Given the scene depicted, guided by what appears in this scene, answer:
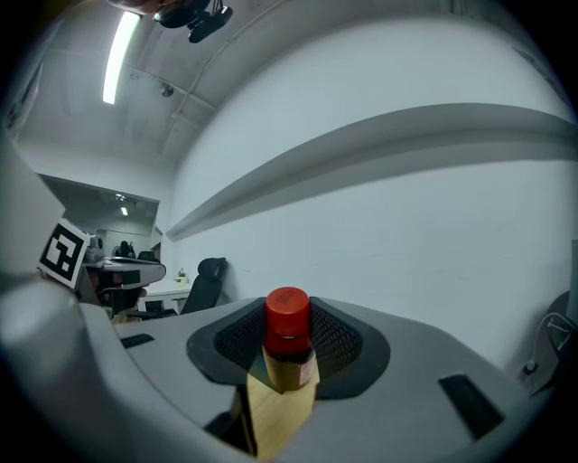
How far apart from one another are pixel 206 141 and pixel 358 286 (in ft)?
6.196

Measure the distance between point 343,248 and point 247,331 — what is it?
49.2 cm

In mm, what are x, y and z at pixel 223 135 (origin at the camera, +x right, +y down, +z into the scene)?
(-553, -813, 957)

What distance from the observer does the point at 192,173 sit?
4.333 ft

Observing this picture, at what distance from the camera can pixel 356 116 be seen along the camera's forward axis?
0.351 meters

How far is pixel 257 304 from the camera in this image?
9.3cm

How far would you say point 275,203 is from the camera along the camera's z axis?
73.0 centimetres

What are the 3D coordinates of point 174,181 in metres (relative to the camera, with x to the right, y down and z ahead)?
(-2.262, -0.985, 2.162)

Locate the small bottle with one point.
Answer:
[290,367]

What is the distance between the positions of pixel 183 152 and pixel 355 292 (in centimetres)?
353.8

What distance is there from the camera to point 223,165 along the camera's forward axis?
82.5 centimetres

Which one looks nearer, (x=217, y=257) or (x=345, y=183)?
(x=345, y=183)

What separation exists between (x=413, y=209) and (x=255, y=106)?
110.0 cm

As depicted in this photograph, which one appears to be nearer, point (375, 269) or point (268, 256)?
point (375, 269)

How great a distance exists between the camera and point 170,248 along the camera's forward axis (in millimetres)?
2133

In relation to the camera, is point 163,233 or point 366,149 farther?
point 163,233

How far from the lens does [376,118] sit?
0.323m

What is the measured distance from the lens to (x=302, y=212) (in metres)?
0.630
